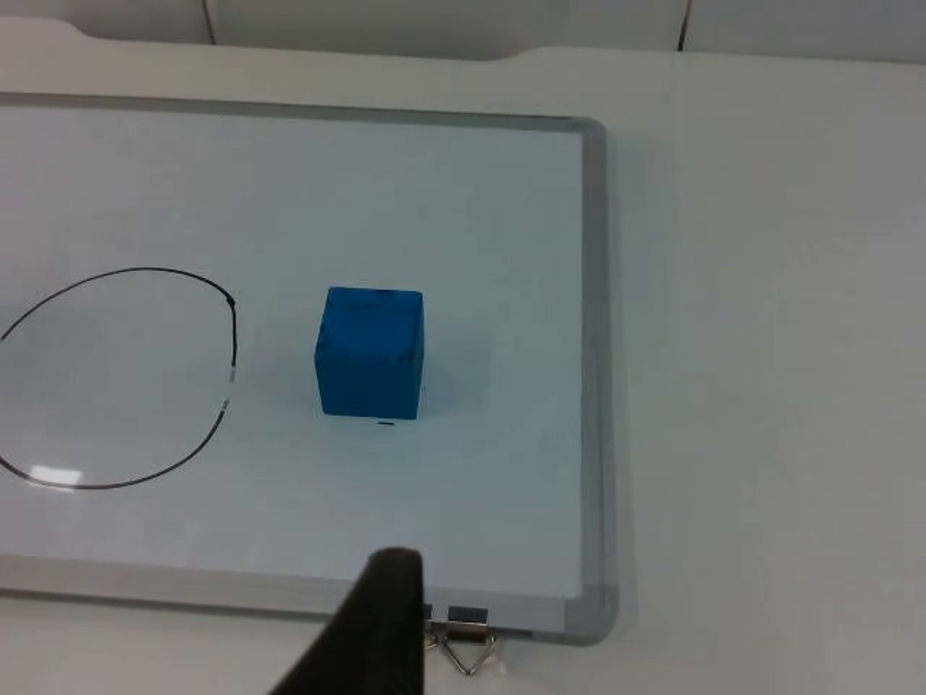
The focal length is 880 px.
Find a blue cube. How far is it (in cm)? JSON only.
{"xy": [372, 352], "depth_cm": 43.0}
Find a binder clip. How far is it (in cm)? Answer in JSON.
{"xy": [463, 637], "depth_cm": 39.3}
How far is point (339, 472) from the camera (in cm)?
44.6
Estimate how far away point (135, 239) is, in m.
0.560
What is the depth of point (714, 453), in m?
0.455
